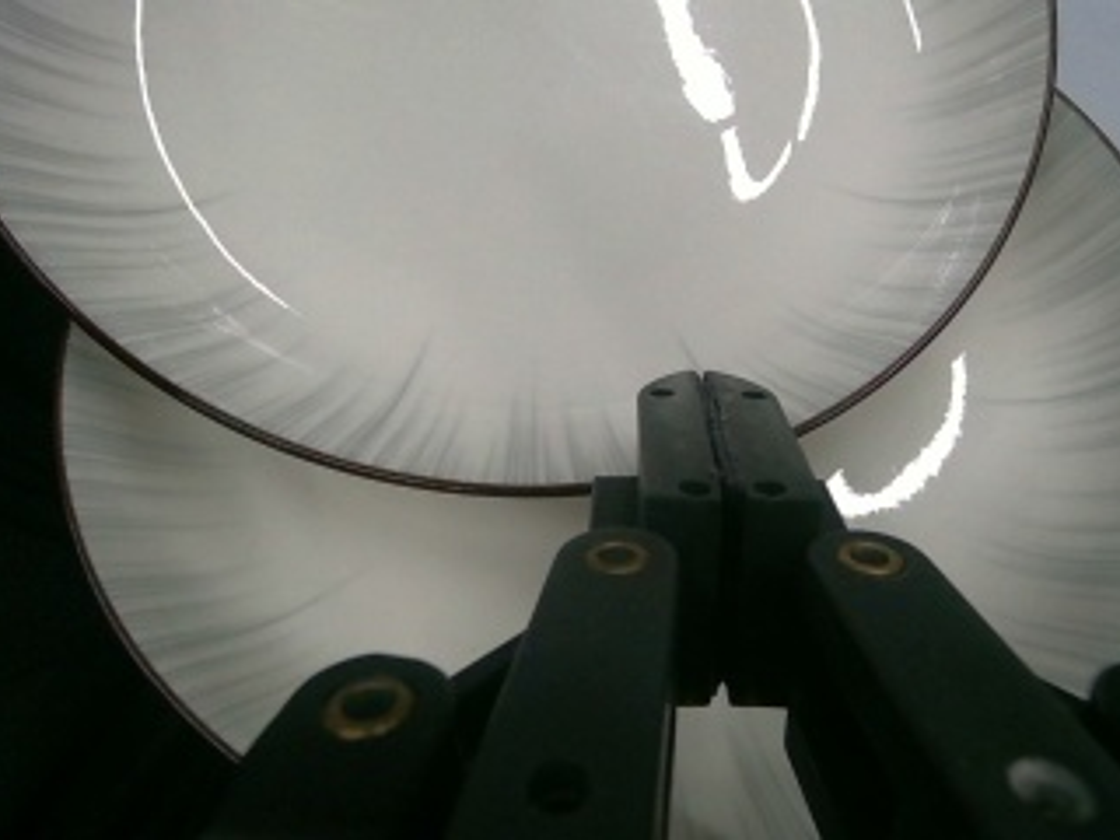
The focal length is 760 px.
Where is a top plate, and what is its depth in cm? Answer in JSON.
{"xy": [407, 218], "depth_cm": 16.1}
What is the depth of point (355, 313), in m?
0.148
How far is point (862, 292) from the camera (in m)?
0.149
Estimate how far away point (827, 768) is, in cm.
6.8
